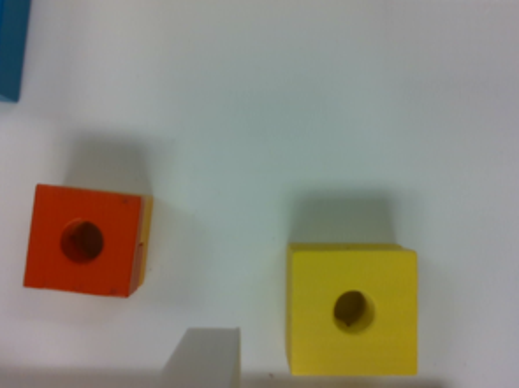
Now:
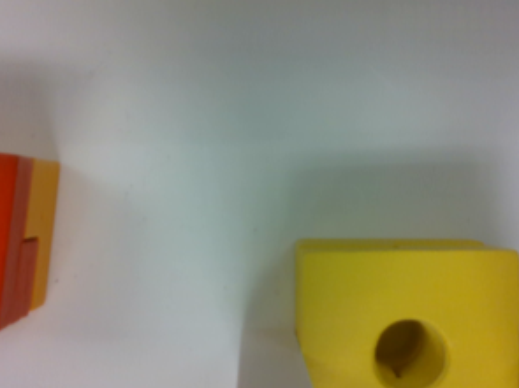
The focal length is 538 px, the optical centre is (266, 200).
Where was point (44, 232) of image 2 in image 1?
[145, 239]
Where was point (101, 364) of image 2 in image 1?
[177, 321]
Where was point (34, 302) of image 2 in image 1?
[140, 282]
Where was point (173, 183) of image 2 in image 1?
[222, 209]
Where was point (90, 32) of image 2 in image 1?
[172, 115]
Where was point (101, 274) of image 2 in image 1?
[177, 265]
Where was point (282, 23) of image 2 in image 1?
[291, 109]
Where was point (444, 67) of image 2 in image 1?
[393, 136]
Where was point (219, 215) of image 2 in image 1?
[250, 229]
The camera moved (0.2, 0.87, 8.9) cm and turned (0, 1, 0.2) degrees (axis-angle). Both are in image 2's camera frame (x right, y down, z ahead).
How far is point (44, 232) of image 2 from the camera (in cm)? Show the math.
In image 1: (145, 239)
Lens distortion: small
Corrected for the turn = (145, 239) rotated by (0, -1, -0.2) degrees = (135, 240)
Disparity in x = 135 − 44 = 91 px
Pixels from centre = 135 − 266 = -131 px
Depth = (focal length × move right − pixels from centre × move ahead) ÷ disparity = (538 × 0.2 − (-131) × 8.9) ÷ 91 = (107.6 − (-1165.9)) ÷ 91 = 1273.5 ÷ 91 = 14.0 cm
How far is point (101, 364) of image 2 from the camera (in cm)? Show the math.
In image 1: (177, 321)
Lens distortion: small
Corrected for the turn = (177, 321) rotated by (0, -1, -0.2) degrees = (168, 322)
Disparity in x = 168 − 101 = 67 px
Pixels from centre = 168 − 266 = -98 px
Depth = (focal length × move right − pixels from centre × move ahead) ÷ disparity = (538 × 0.2 − (-98) × 8.9) ÷ 67 = (107.6 − (-872.2)) ÷ 67 = 979.8 ÷ 67 = 14.6 cm
